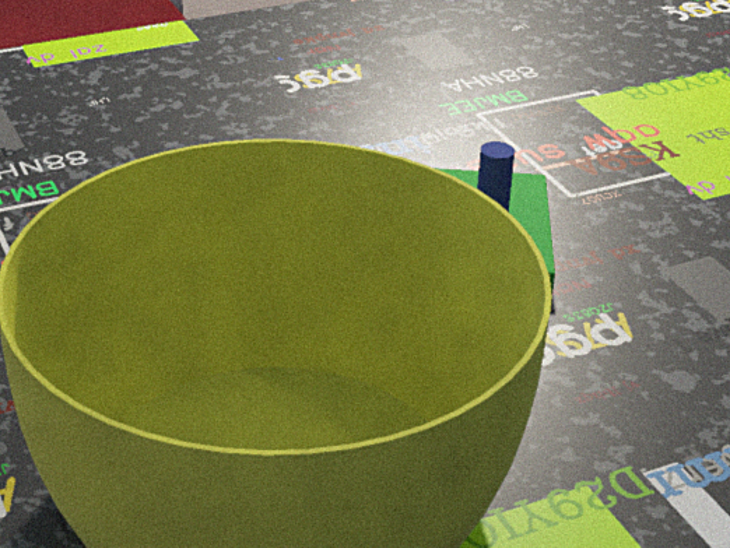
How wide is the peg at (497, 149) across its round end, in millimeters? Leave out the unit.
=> 15
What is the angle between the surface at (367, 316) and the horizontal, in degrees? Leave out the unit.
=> 69
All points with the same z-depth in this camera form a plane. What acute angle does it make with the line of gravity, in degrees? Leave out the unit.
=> 34
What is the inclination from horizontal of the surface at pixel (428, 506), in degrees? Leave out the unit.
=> 84
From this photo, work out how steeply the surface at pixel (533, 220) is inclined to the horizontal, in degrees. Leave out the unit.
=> 0
